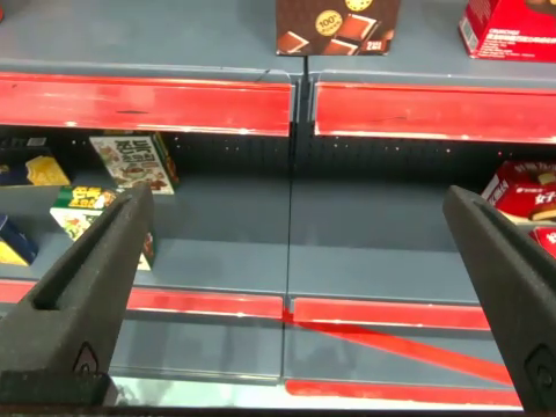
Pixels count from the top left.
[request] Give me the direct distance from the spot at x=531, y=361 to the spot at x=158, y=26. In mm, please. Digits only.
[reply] 333
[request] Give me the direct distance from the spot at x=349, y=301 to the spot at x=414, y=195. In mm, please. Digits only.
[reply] 256
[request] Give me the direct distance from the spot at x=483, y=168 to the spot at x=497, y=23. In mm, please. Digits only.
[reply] 524
